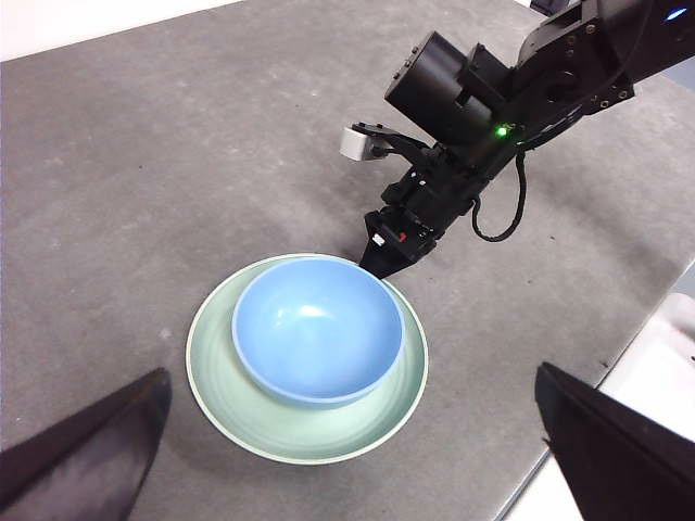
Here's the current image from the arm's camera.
Distance between end-effector fingertips and the bowl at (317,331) (millimeters)? Just the number. 324
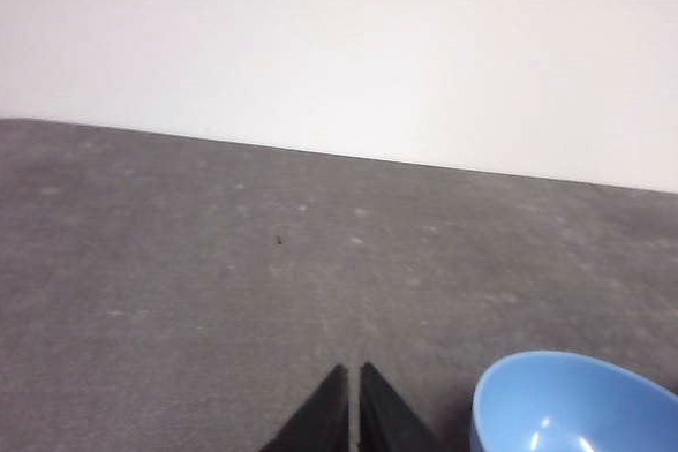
Distance between end-effector fingertips and the bowl at (594,450) (millimeters)? Just the number. 249
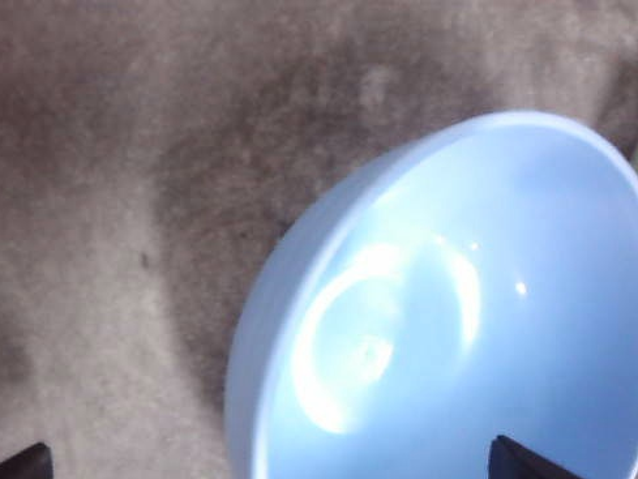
Distance between end-effector fingertips and the bowl at (458,364) (millimeters)? Just the number. 99
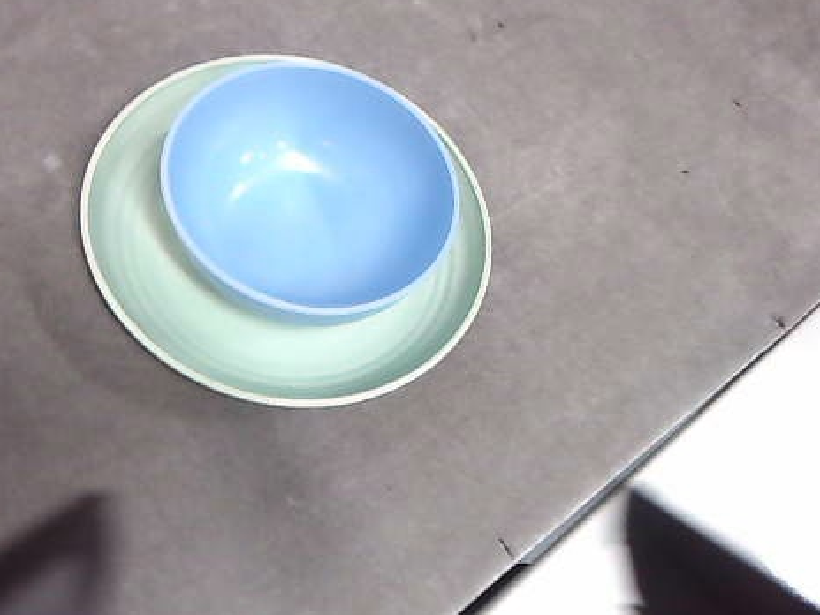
Distance between end-effector fingertips and the green plate at (184,333) (millimeters)? Just the number. 265
